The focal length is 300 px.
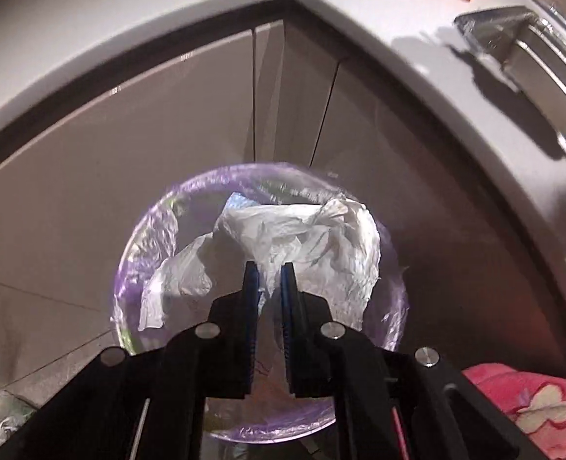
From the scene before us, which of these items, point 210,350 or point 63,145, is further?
point 63,145

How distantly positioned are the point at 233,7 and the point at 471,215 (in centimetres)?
25.6

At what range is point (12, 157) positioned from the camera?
0.179 metres

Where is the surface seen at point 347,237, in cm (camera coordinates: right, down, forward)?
(2.7, 0.3, 12.4)

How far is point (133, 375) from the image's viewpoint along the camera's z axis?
0.065 metres

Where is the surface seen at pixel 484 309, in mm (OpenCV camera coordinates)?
(191, 80, 234)

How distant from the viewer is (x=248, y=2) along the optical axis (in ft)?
0.660

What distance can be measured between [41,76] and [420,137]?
29.0cm

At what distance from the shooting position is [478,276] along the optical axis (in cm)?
22.4

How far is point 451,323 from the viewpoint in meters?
0.290

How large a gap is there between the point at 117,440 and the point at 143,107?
0.272 meters

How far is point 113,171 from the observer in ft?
0.943

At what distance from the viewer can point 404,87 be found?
0.627 ft

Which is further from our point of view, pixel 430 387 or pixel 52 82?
pixel 52 82

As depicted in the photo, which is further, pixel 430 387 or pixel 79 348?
pixel 79 348

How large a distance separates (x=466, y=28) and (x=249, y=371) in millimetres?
316

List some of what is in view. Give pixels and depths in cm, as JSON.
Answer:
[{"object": "crumpled white plastic bag", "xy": [307, 246], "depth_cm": 12.6}, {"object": "purple-lined bin", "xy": [175, 207], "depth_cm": 28.3}]

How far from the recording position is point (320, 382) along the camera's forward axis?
7.0cm
